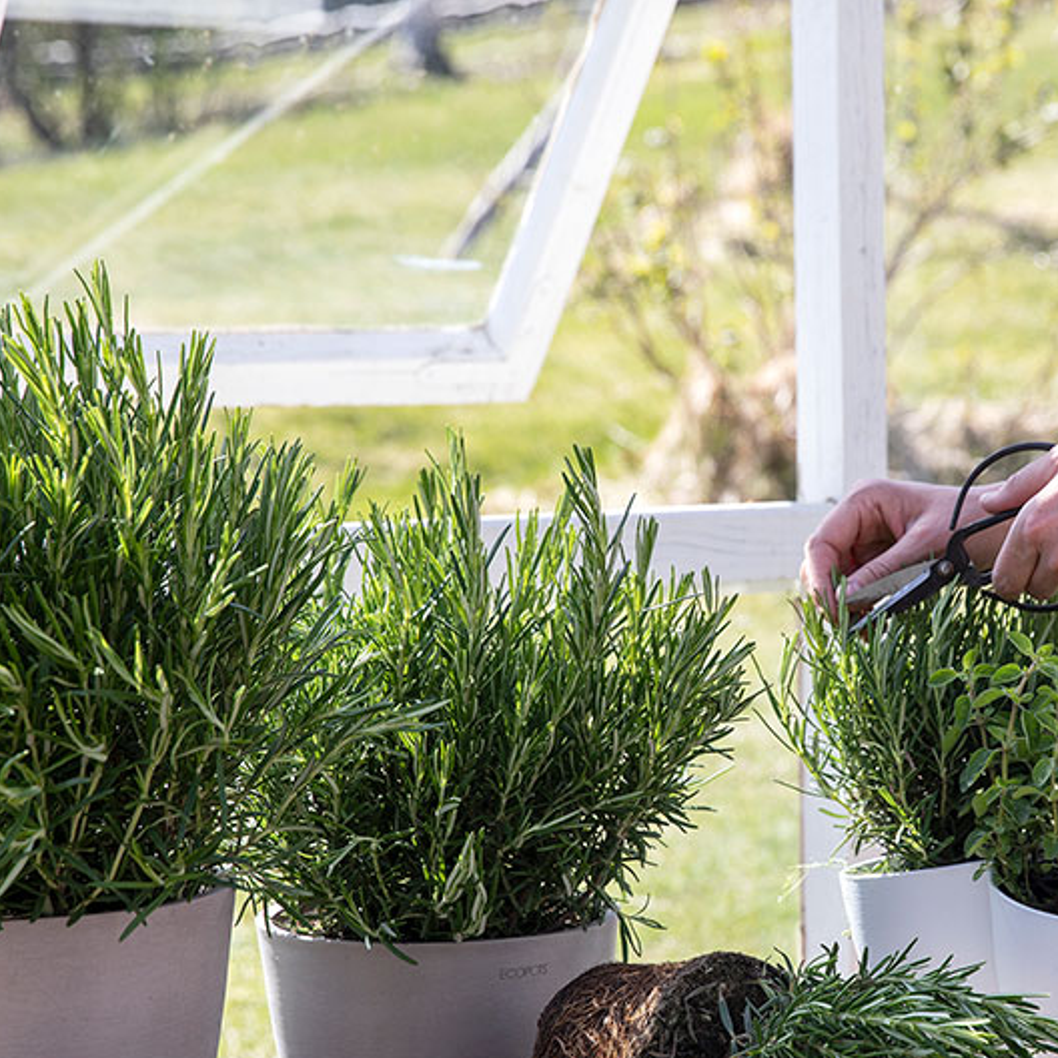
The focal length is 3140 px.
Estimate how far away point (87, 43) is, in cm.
257.2
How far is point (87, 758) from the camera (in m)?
1.454
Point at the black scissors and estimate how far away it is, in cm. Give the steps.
Location: (962, 558)
Opposite edges: (858, 632), (1050, 445)
Size in pixels = √((1050 − 858)² + (632 − 445)²) = 268 px
True size ≈ 14.9 cm
Depth = focal length × true size / size in pixels = 3140 × 14.9 / 268 = 174.6 cm
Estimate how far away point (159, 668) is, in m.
1.458
